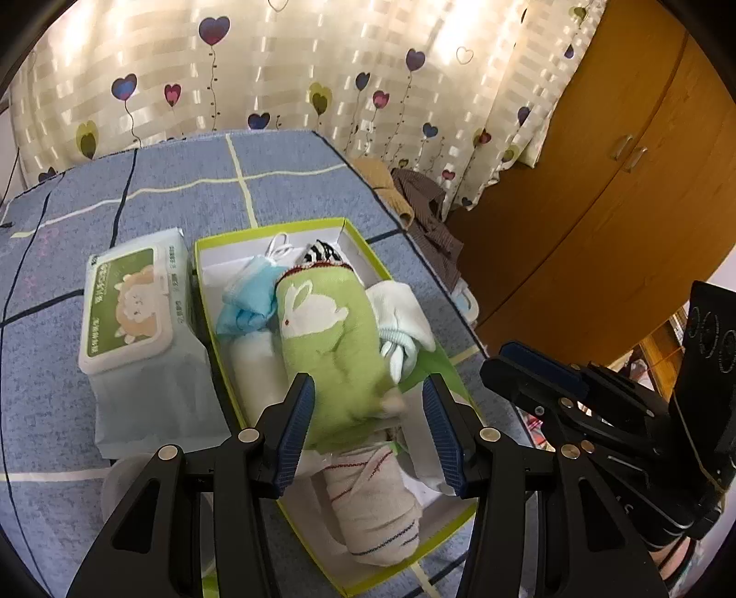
- farther of the green-rimmed box at 272,230 and the green rabbit sock at 329,341: the green-rimmed box
- relative depth point 276,357 wrt point 323,398: 0.046 m
- larger camera distance point 544,163 or point 298,489: point 544,163
- point 565,458 camera distance: 0.059 m
- point 457,328 depth value: 0.270 m
- point 407,512 z distance from camera: 0.128 m
- measured distance point 298,489 to the green-rimmed box at 272,230: 0.212 m
